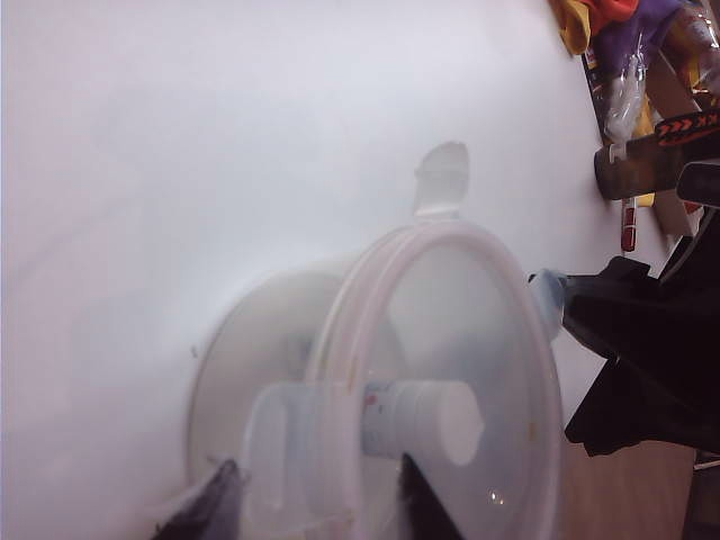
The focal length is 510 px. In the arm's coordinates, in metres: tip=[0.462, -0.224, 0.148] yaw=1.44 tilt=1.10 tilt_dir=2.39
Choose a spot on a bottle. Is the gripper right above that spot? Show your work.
Bottle: pixel (422, 420)
Spot straight below the gripper: (83, 452)
Gap right in the image ≈ 0.099 m
Gap up in the image ≈ 0.012 m
Image right, in the arm's axes = (cos(yaw), sin(yaw)) = (cos(1.44), sin(1.44)) = (0.130, 0.991)
Image up, in the arm's axes = (-sin(yaw), cos(yaw)) = (-0.991, 0.130)
Move = gap right · image right + gap up · image up = 0.099 · (0.130, 0.991) + 0.012 · (-0.991, 0.130) = (0.001, 0.100) m
New position = tip + move = (0.462, -0.224) + (0.001, 0.100) = (0.463, -0.124) m
Length of the move = √(0.001² + 0.100²) = 0.100 m
Lined up (within 0.02 m)? 0.100 ≥ 0.02, so no
